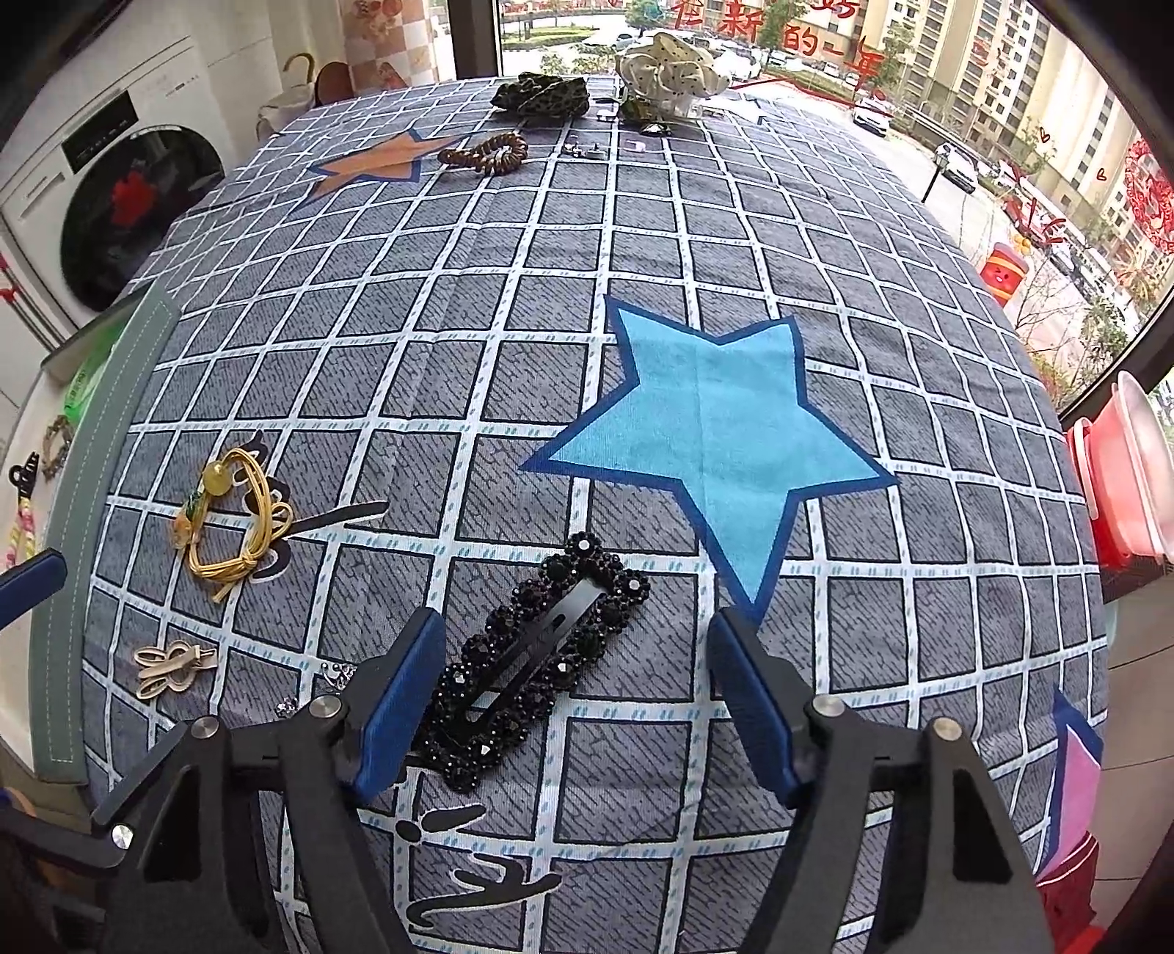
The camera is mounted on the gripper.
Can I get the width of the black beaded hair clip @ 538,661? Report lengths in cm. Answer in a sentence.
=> The breadth of the black beaded hair clip @ 538,661 is about 3 centimetres.
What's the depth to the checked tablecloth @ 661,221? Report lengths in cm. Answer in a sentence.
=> The camera is separated from the checked tablecloth @ 661,221 by 21 centimetres.
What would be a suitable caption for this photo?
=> An open robotic gripper reaches over a patterned cloth scattered with hair accessories beside a window.
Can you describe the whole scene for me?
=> A gripper with blue-padded fingers is above a surface covered in a gray and white checked cloth with colorful stars, where hair accessories and small trinkets are spread out. A white front-loading washing machine stands at the left. Through the window, which has red decorations and Chinese writing on it, there are parked cars, trees and tall buildings.
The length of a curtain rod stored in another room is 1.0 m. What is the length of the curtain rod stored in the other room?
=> The curtain rod is 1.0 m long.
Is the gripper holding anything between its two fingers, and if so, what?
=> The gripper doesn't appear to be gripping anything; its fingers are open, with a dark beaded accessory lying near the left one.
